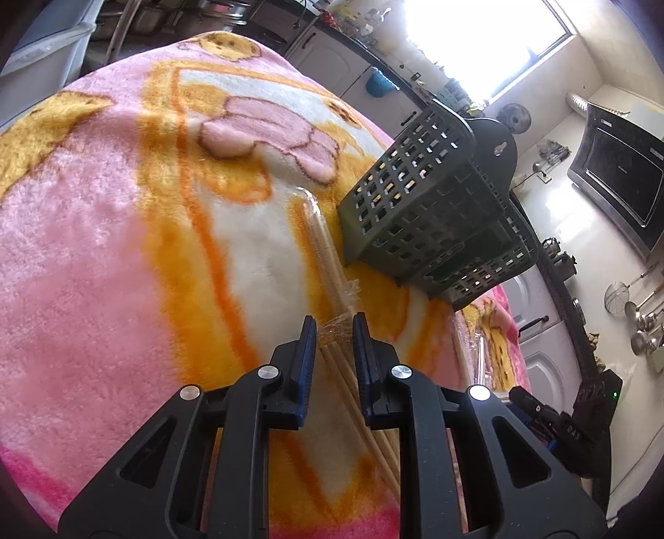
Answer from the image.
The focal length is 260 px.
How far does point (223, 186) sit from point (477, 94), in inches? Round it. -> Around 89 in.
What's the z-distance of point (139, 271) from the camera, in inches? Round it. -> Around 3 in.
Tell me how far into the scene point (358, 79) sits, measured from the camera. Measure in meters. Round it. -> Around 1.16 m.
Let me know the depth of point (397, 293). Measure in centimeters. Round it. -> Around 20 cm.
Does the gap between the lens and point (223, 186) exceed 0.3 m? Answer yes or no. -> No.
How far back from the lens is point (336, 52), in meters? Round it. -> Around 1.06 m.
